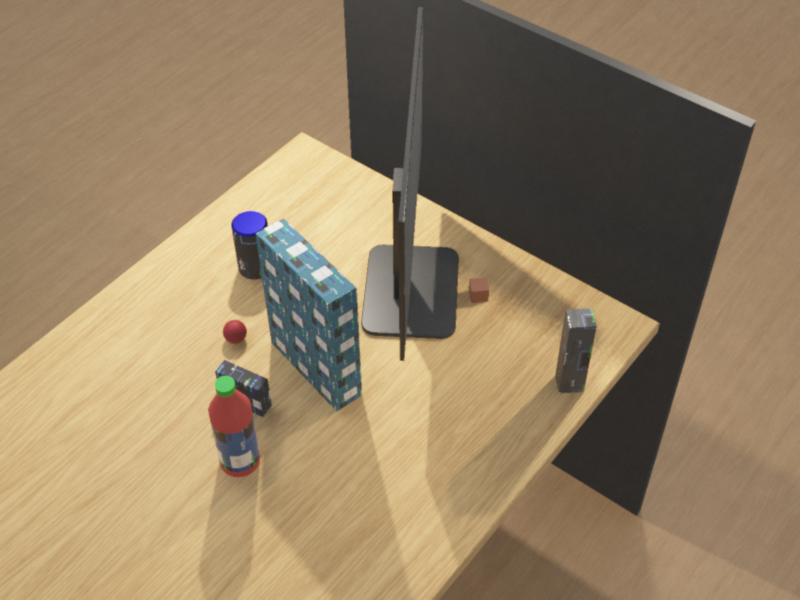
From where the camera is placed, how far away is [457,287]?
82.94 inches

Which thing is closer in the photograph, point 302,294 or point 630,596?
point 302,294

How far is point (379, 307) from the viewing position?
207.4cm

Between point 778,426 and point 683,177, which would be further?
point 778,426

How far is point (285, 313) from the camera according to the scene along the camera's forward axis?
1897 millimetres

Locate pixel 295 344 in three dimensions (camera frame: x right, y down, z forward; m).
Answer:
(-0.176, 0.075, 1.934)

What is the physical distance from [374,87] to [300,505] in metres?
0.994

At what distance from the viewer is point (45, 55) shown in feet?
13.217

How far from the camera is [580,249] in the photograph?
2.332m

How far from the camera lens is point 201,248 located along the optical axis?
2186 millimetres

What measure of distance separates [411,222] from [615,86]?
458 mm

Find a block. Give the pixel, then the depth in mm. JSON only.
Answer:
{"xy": [478, 290], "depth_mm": 2071}

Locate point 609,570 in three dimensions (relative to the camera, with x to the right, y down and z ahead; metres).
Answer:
(0.496, 0.640, 2.717)

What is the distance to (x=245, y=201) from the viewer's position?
7.446ft

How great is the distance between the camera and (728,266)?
3.354m

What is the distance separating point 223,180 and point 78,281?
568 mm

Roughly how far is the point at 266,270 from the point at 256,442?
0.278m

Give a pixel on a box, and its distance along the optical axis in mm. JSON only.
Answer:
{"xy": [311, 313], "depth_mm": 1800}

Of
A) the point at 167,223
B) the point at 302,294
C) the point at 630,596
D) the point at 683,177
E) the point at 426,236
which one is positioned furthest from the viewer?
the point at 167,223
